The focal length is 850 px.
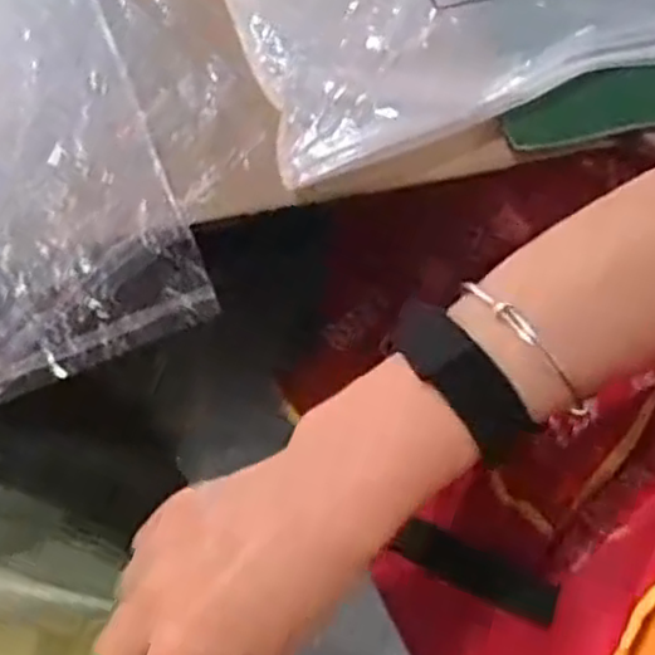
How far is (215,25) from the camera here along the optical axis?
425 mm

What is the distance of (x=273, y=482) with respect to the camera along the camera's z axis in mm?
326

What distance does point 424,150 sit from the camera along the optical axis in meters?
0.42

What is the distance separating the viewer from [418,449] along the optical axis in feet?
1.00

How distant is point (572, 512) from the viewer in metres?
0.48

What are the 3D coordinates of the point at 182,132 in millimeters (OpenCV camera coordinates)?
(-74, -101, 423)

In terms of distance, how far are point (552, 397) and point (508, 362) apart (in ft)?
0.06

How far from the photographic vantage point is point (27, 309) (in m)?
0.38

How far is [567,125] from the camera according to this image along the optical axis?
0.43 metres

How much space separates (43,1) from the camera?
1.304 feet

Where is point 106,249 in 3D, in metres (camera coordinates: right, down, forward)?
(-0.107, -0.039, 0.404)

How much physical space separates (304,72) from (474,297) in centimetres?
16.6

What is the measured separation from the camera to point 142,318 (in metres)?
0.41

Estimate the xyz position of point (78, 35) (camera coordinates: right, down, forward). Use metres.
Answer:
(-0.124, -0.145, 0.399)
